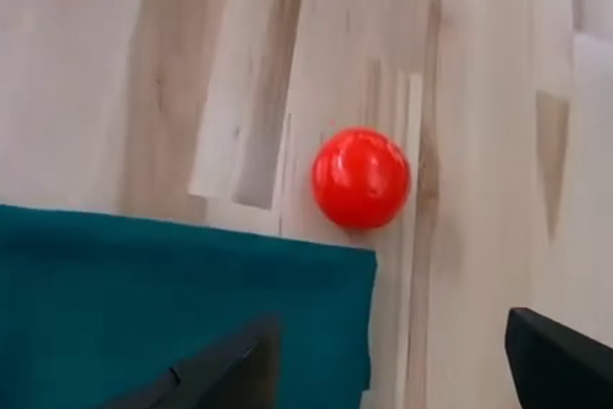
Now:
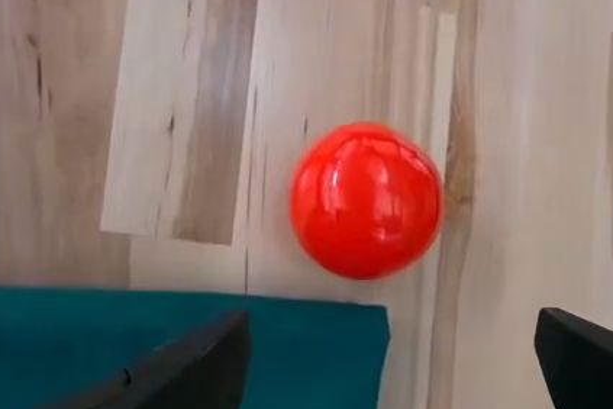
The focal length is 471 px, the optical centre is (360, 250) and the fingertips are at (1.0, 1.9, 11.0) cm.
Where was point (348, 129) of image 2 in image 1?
[349, 131]
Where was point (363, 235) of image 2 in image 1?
[358, 195]
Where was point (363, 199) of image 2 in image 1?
[358, 172]
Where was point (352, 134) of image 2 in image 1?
[352, 132]
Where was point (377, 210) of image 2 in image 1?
[368, 180]
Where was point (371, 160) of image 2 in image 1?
[365, 148]
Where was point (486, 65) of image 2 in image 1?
[444, 108]
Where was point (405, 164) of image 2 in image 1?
[388, 154]
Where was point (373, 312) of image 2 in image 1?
[365, 255]
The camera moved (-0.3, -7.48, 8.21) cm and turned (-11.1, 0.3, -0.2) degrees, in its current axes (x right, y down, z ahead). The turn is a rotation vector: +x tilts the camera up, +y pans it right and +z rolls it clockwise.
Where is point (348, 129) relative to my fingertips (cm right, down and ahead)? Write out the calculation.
In image 1: (349, 131)
Lens distortion: small
Without the rotation = (349, 131) rotated by (11.1, -0.3, 0.2) degrees = (346, 27)
Shift in y = 27 - 129 = -102 px
Pixels from centre = 27 - 250 = -223 px
Depth = (focal length * move down - pixels from centre * move ahead) / shift = (471 * (-7.48) - (-223) * 8.21) / (-102) = (-3523.08 - (-1830.83)) / (-102) = -1692.25 / (-102) = 16.6 cm
Right of the camera = (x - centre x) * depth / focal length = (348 - 360) * 16.6 / 471 = -0.4 cm
Down from the camera = (y - centre y) * depth / focal length = (129 - 250) * 16.6 / 471 = -4.3 cm
Offset = (right, down, depth) - fingertips = (-0.4, -4.3, 16.6) - (1.0, 1.9, 11.0) = (-1.4, -6.2, 5.6) cm
Is that point where the fingertips would close? no
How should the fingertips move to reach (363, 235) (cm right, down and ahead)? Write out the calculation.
In image 1: (358, 195)
Lens distortion: small
Without the rotation = (358, 195) rotated by (11.1, -0.3, 0.2) degrees = (356, 99)
Shift in y = 99 - 235 = -136 px
Pixels from centre = 99 - 250 = -151 px
Depth = (focal length * move down - pixels from centre * move ahead) / shift = (471 * (-7.48) - (-151) * 8.21) / (-136) = (-3523.08 - (-1239.71)) / (-136) = -2283.37 / (-136) = 16.8 cm
Right of the camera = (x - centre x) * depth / focal length = (363 - 360) * 16.8 / 471 = 0.1 cm
Down from the camera = (y - centre y) * depth / focal length = (235 - 250) * 16.8 / 471 = -0.5 cm
Offset = (right, down, depth) - fingertips = (0.1, -0.5, 16.8) - (1.0, 1.9, 11.0) = (-0.9, -2.4, 5.8) cm
Is that point where the fingertips would close? no
